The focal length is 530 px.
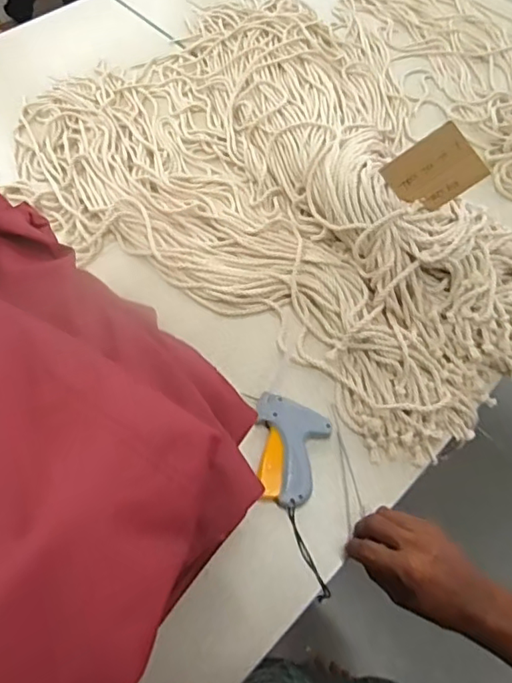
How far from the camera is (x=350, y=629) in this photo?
4.358 ft

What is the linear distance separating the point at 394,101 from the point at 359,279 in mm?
432

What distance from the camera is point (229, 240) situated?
792mm

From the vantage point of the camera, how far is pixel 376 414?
685 millimetres

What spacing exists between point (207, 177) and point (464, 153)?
409 millimetres

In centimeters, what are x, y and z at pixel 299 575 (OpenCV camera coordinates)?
(4.6, 24.1, 62.8)

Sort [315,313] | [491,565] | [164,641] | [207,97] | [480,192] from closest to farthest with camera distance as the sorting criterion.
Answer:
1. [164,641]
2. [315,313]
3. [480,192]
4. [207,97]
5. [491,565]

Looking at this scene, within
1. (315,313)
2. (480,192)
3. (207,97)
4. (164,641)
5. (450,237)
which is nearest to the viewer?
(164,641)

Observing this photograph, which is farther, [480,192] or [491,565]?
[491,565]

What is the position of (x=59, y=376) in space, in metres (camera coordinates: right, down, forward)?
(-0.130, 0.020, 0.356)

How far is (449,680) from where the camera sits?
1281 millimetres

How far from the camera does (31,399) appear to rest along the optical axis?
35.0 cm

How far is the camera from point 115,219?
0.795 meters

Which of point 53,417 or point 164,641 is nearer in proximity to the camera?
point 53,417

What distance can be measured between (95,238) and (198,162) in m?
0.224

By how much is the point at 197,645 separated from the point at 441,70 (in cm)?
103.0

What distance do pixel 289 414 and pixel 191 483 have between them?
0.337m

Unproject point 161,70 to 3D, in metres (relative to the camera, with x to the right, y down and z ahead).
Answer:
(-0.189, -0.548, 0.974)

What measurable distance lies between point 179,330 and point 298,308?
0.171m

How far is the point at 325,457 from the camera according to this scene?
680 mm

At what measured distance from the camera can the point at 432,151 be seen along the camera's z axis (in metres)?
0.660

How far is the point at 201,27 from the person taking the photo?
101.4 centimetres
